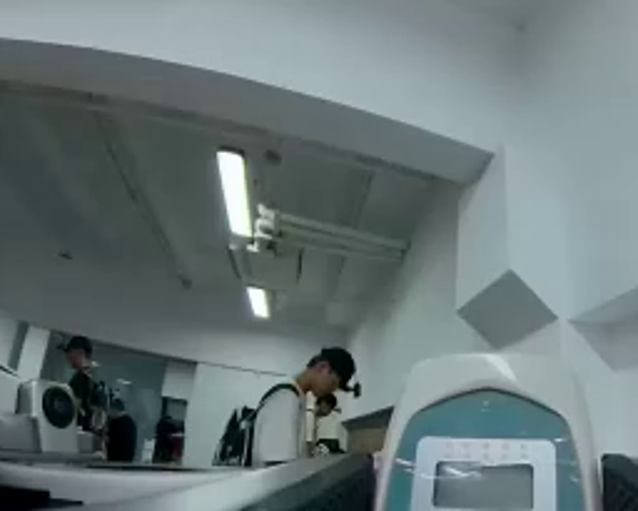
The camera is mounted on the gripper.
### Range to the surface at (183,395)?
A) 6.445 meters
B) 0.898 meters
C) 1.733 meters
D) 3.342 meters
A

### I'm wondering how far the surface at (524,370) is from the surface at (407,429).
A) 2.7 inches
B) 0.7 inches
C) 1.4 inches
C

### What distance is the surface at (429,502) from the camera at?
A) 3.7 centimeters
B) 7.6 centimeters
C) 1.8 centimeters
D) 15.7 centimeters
B

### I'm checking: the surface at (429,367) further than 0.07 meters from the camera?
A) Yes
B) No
A

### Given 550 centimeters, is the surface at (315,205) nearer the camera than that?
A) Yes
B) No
A

